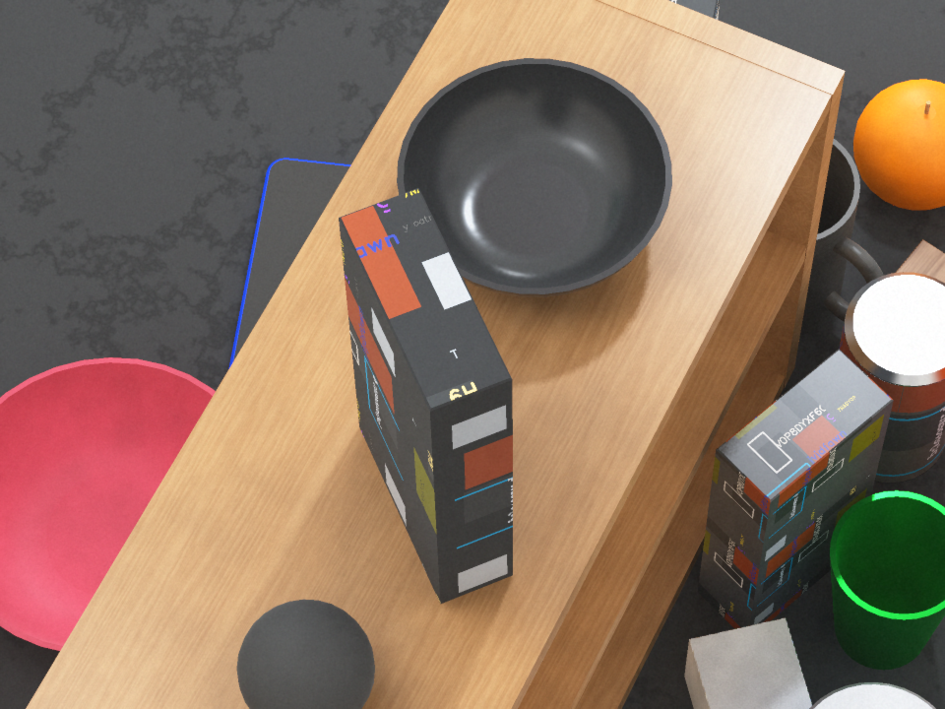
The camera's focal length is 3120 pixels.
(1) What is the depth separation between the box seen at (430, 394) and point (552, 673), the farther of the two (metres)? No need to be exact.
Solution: 0.3m.
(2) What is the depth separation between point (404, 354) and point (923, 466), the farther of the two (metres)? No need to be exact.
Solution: 0.5m.
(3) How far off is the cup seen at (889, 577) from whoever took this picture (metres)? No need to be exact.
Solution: 1.6m.
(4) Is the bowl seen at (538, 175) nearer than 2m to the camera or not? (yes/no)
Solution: Yes.
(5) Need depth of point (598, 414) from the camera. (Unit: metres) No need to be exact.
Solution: 1.4m.
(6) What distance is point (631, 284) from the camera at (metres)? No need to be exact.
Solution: 1.4m.
